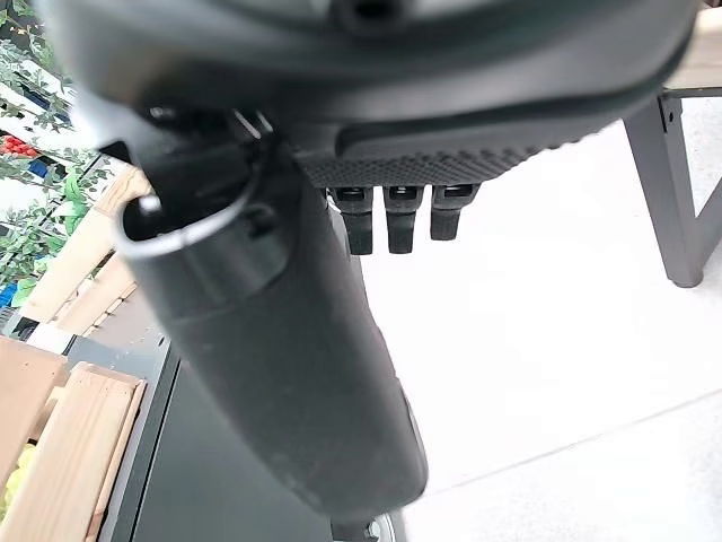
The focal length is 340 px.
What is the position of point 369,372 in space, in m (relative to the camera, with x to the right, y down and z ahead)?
(0.002, 0.019, 0.071)

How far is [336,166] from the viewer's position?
0.076 meters

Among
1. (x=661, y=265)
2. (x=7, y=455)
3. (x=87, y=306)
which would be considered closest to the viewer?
(x=7, y=455)

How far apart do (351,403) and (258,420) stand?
0.060 ft

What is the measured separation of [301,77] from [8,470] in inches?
16.45

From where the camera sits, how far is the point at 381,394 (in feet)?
0.246

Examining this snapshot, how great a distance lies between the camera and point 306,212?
5.8 cm

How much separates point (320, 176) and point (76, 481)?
40.0 cm

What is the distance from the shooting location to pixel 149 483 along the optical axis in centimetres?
33.0

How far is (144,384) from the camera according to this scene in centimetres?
39.1

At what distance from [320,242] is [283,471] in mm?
49

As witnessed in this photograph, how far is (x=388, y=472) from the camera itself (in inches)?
3.06

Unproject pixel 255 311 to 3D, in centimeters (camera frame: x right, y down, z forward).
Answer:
(-1.7, 0.5, 5.6)

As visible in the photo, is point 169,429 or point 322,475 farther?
point 169,429

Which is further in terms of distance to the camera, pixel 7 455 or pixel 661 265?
pixel 661 265

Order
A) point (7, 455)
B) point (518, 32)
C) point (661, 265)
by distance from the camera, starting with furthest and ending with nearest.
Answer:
point (661, 265), point (7, 455), point (518, 32)

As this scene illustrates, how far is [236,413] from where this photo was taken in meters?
0.065

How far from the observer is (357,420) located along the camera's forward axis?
71 millimetres

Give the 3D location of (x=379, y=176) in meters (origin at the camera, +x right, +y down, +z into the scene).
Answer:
(0.005, -0.025, 0.083)

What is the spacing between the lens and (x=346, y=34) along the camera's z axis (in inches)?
1.57

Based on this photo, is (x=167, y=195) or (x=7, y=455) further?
(x=7, y=455)

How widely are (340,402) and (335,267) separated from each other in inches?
1.07

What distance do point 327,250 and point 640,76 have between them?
0.166 ft
